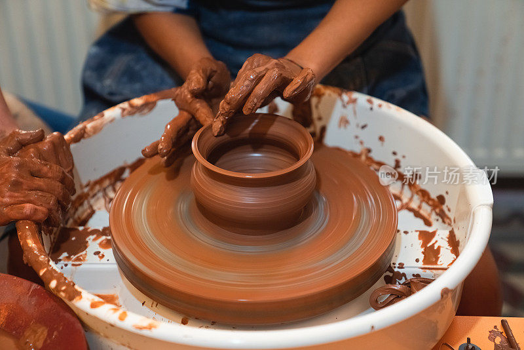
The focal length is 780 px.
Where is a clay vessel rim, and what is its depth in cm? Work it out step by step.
Location: (249, 174)
Opposite edges: (194, 155), (313, 147)
Size in pixels = √((313 − 194)² + (155 − 147)²) = 119 px
Actual size ≈ 13.0 cm
Depth = focal length × actual size ÷ size in pixels = 780 × 13.0 ÷ 119 = 85.2 cm
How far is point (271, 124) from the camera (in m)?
0.932
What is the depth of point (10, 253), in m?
0.992
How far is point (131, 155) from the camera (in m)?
1.090
